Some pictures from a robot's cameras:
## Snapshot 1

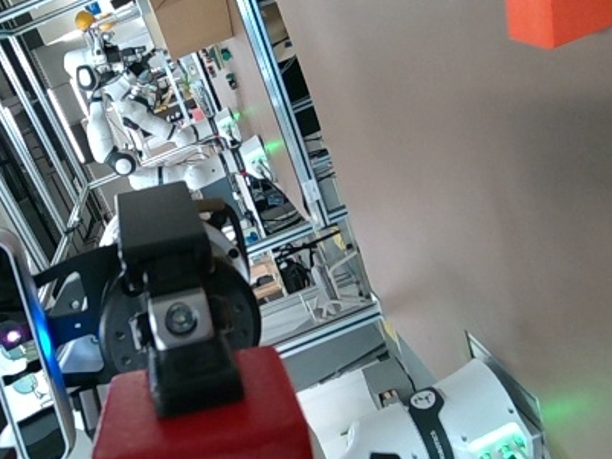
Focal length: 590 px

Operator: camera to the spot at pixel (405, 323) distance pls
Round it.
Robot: About 140 centimetres.
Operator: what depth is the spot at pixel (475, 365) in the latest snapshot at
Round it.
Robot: About 95 centimetres.
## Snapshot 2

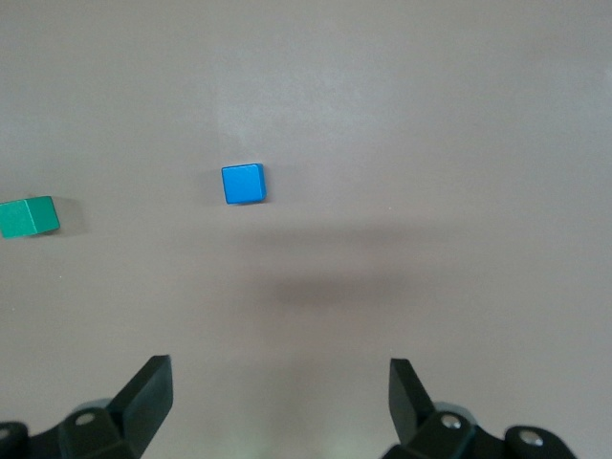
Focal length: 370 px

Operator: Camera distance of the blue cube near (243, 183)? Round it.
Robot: About 50 centimetres.
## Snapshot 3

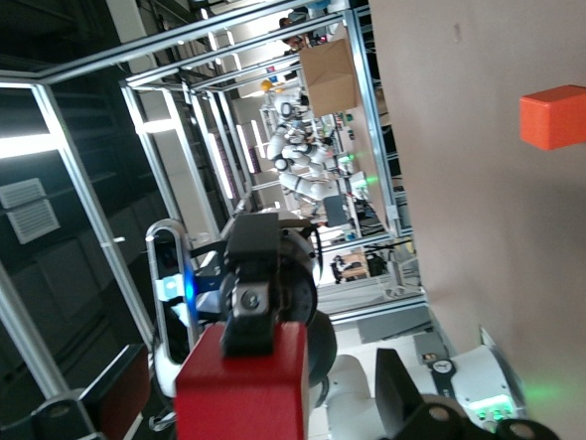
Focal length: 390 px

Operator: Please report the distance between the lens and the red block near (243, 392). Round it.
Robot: About 14 centimetres.
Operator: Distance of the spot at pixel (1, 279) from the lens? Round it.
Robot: About 96 centimetres.
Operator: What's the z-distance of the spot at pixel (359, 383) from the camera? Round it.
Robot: About 84 centimetres.
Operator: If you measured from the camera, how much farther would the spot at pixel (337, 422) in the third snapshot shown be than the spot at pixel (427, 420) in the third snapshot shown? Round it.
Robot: About 65 centimetres.
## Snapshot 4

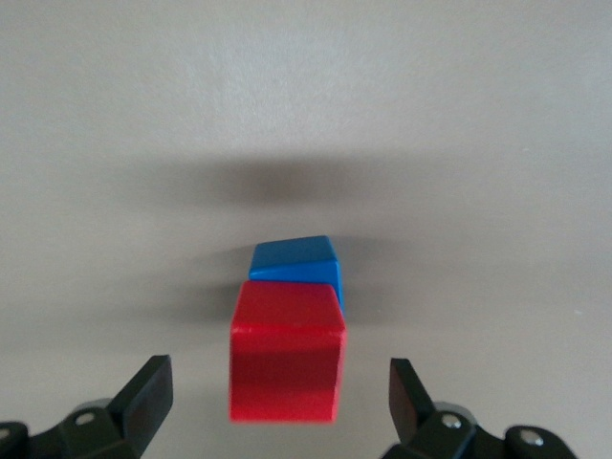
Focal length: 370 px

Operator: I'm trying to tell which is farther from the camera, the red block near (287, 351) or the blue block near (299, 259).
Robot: The blue block.
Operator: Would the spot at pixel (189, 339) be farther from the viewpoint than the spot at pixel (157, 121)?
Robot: Yes.
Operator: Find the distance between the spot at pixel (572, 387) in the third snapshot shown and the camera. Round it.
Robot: About 56 centimetres.
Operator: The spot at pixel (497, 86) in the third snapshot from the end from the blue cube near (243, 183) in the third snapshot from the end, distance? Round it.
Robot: About 38 centimetres.
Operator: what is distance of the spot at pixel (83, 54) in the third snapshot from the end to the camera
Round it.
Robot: About 51 centimetres.
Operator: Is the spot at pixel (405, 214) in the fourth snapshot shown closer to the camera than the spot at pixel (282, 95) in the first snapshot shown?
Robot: Yes.
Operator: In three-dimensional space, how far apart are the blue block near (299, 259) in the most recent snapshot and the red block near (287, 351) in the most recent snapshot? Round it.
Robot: About 7 centimetres.
